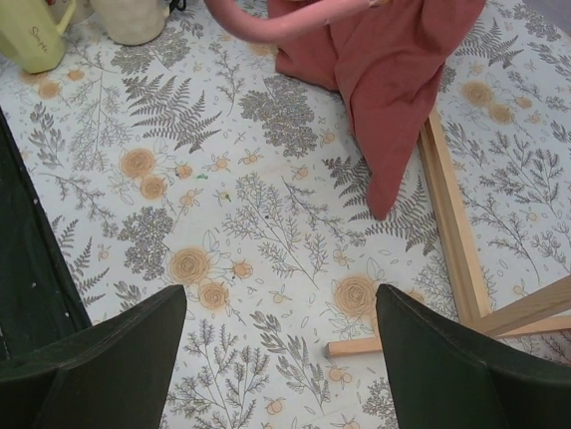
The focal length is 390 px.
Is the red cloth at (381,55) still farther away than 82 centimetres along the line the tool tip is pointing? no
In this wrist-cam shot, is the red cloth at (381,55) on the left or the right side of the fingers? right
